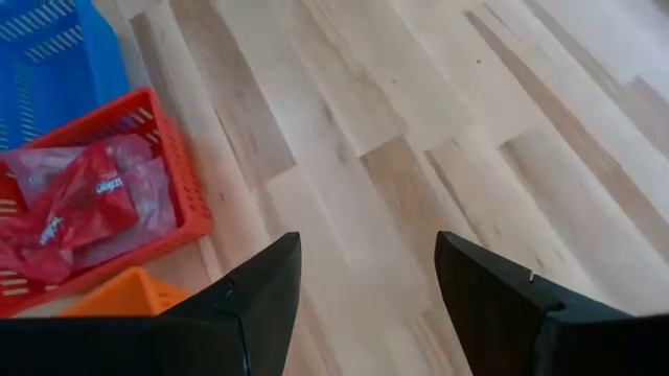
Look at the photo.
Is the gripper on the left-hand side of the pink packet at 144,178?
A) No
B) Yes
A
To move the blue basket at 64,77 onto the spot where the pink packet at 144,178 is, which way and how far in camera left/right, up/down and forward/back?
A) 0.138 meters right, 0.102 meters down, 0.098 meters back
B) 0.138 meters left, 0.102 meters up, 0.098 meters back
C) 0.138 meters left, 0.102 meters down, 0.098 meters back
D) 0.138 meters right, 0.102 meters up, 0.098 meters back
A
